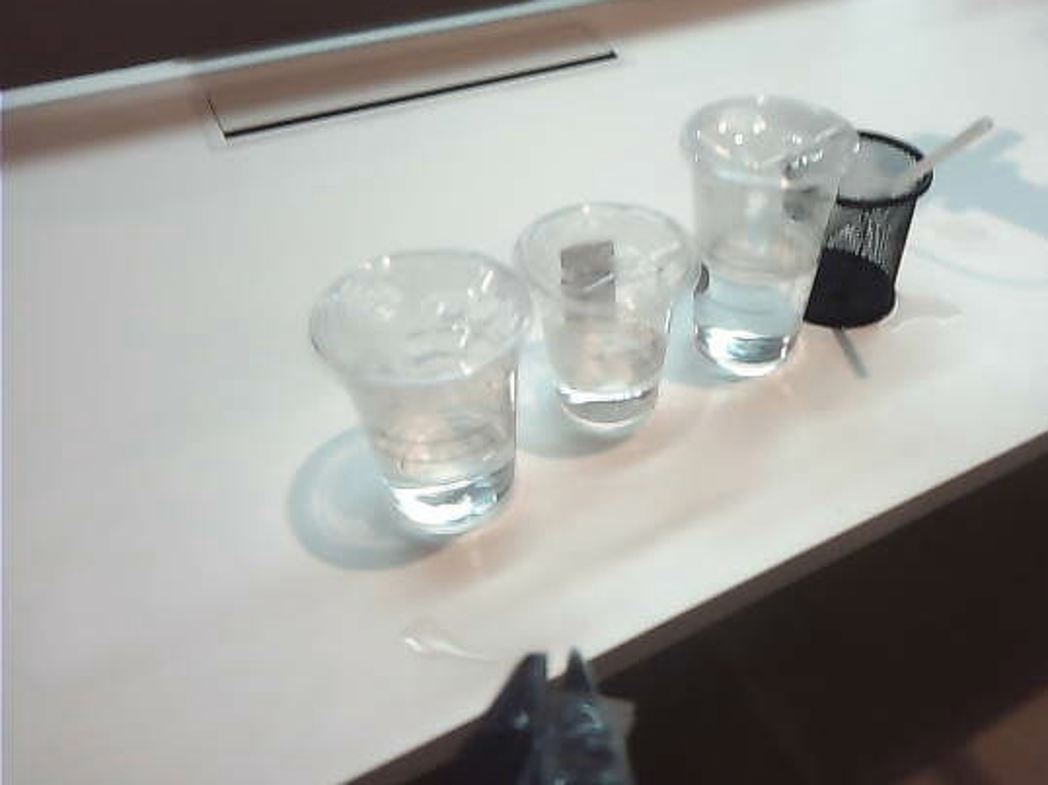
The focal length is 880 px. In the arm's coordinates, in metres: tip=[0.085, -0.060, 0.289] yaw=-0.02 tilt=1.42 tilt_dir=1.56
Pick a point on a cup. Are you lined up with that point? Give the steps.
Cup: at (425, 380)
Where the gripper would land if lowered vertically: below the image
Error right in the image ≈ -0.083 m
Error up in the image ≈ 0.222 m
Image right, in the arm's axes = (cos(yaw), sin(yaw)) = (cos(-0.02), sin(-0.02)) = (1.000, -0.020)
Image up, in the arm's axes = (-sin(yaw), cos(yaw)) = (0.020, 1.000)
Move = error right × image right + error up × image up = -0.083 × (1.000, -0.020) + 0.222 × (0.020, 1.000) = (-0.079, 0.224) m
Goal = tip + move = (0.085, -0.060) + (-0.079, 0.224) = (0.006, 0.164) m
Length of the move = √((-0.079)² + 0.224²) = 0.238 m
Lined up (within 0.02 m)? 0.238 ≥ 0.02, so no
